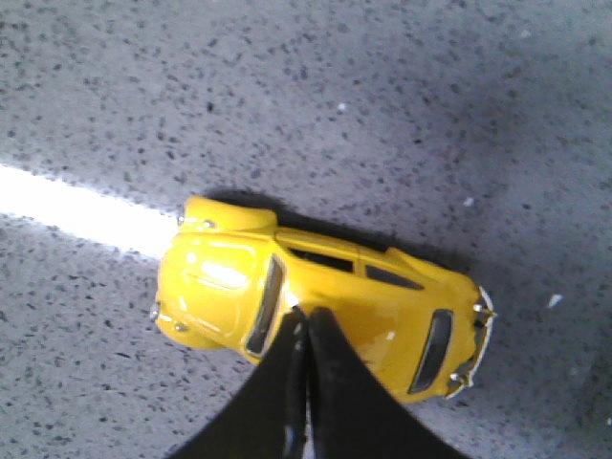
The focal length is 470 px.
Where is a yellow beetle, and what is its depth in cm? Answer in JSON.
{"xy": [236, 270], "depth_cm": 13.0}
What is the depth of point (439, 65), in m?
0.16
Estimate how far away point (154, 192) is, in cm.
16.2
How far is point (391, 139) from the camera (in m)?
0.16
